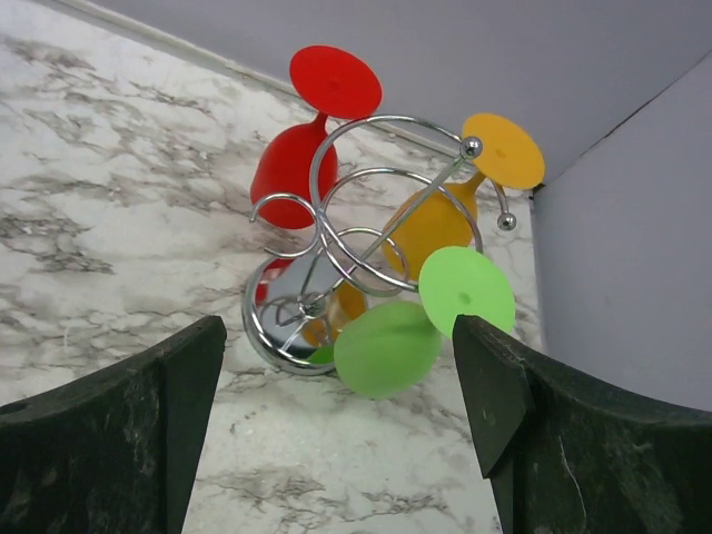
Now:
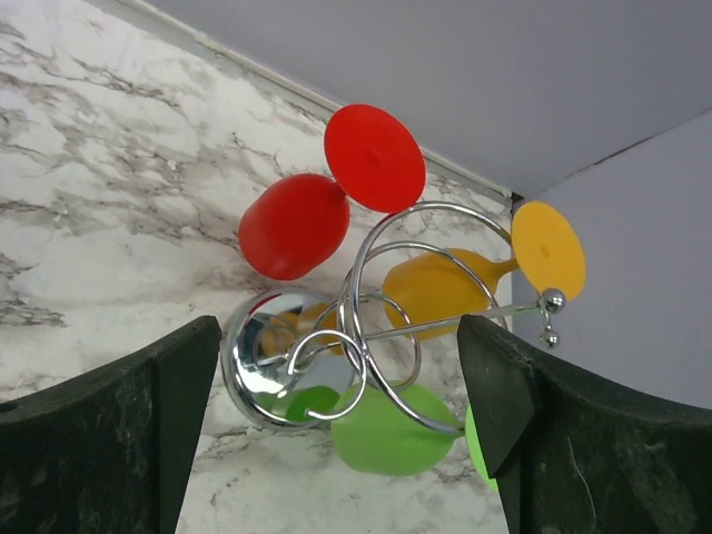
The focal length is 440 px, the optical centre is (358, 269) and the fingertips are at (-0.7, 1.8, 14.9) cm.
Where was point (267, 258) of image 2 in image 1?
[270, 205]
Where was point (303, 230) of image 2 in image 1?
[294, 169]
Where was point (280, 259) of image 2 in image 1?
[282, 204]
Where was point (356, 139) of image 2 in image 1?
[316, 70]
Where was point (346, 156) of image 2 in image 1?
[309, 82]
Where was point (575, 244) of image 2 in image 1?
[534, 150]
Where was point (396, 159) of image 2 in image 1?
[353, 81]
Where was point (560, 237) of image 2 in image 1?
[516, 142]
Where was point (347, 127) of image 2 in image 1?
[308, 62]
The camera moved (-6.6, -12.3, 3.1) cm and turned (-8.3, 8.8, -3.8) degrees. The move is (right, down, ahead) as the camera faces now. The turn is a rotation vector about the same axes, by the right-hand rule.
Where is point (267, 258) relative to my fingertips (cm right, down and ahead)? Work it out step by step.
Match in image 1: (270, 205)
Lens distortion: small
Without the rotation = (270, 205) rotated by (8.3, -8.8, 3.8) degrees = (200, 125)
Parallax in y = 125 - 258 = -133 px
Pixels from centre = 125 - 269 = -144 px
Depth = (focal length * move down - pixels from centre * move ahead) / parallax = (440 * (-12.3) - (-144) * 3.1) / (-133) = (-5412 - (-446.4)) / (-133) = -4965.6 / (-133) = 37.3 cm
Right of the camera = (x - centre x) * depth / focal length = (267 - 358) * 37.3 / 440 = -7.7 cm
Down from the camera = (y - centre y) * depth / focal length = (258 - 269) * 37.3 / 440 = -0.9 cm
Offset = (right, down, depth) - fingertips = (-7.7, -0.9, 37.3) - (-0.7, 1.8, 14.9) = (-7.0, -2.7, 22.4) cm
Would closing now pinch that exact spot? no
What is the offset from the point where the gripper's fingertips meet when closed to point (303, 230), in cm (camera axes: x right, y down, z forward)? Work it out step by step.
Match in image 1: (294, 169)
Lens distortion: small
Without the rotation = (294, 169) rotated by (8.3, -8.8, 3.8) degrees = (228, 87)
Parallax in y = 87 - 230 = -143 px
Pixels from centre = 87 - 269 = -182 px
Depth = (focal length * move down - pixels from centre * move ahead) / parallax = (440 * (-12.3) - (-182) * 3.1) / (-143) = (-5412 - (-564.2)) / (-143) = -4847.8 / (-143) = 33.9 cm
Right of the camera = (x - centre x) * depth / focal length = (303 - 358) * 33.9 / 440 = -4.2 cm
Down from the camera = (y - centre y) * depth / focal length = (230 - 269) * 33.9 / 440 = -3.0 cm
Offset = (right, down, depth) - fingertips = (-4.2, -3.0, 33.9) - (-0.7, 1.8, 14.9) = (-3.5, -4.8, 19.0) cm
Would closing now pinch that exact spot? no
